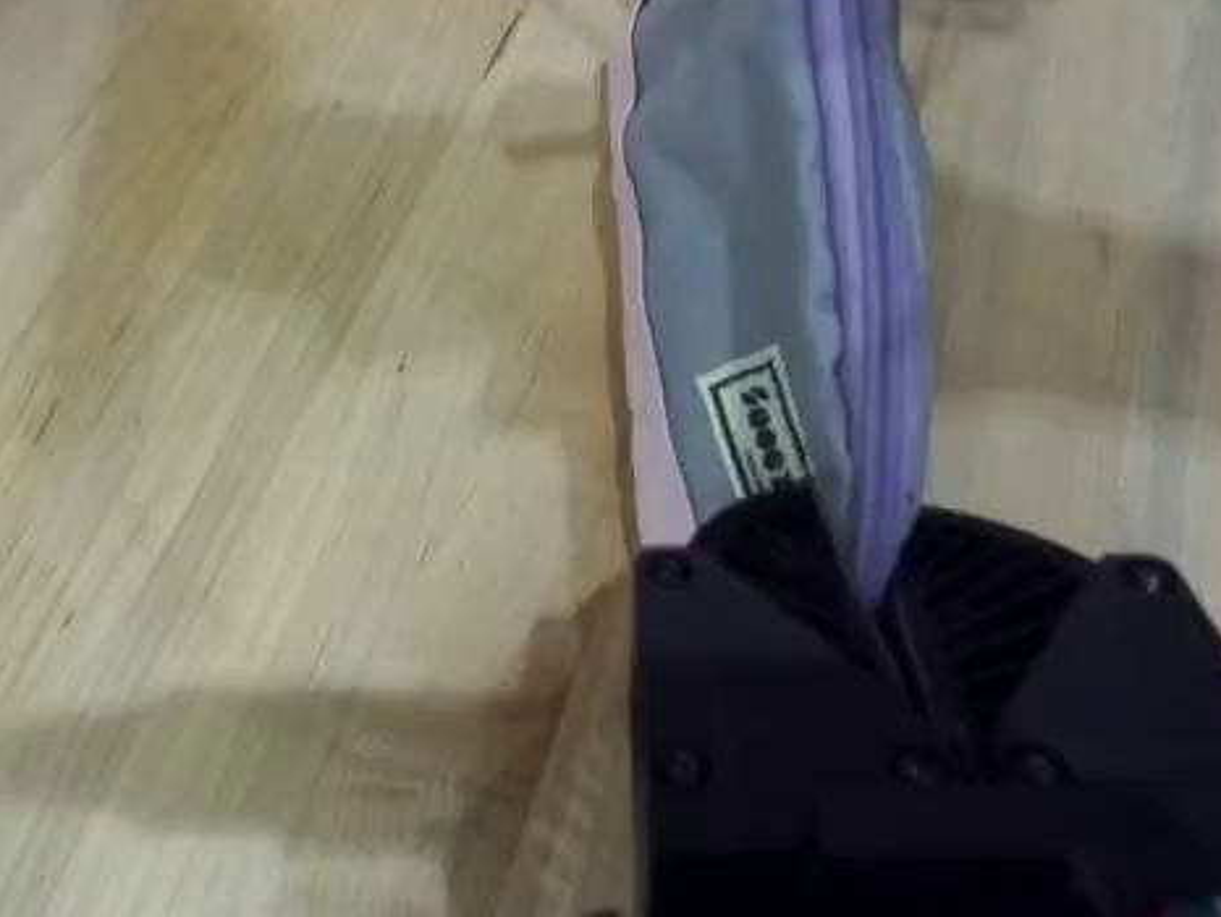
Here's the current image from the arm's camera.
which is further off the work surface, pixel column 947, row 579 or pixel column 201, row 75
pixel column 947, row 579
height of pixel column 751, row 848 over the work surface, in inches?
6.1
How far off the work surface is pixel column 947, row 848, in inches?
6.4
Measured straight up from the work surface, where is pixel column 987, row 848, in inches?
6.4
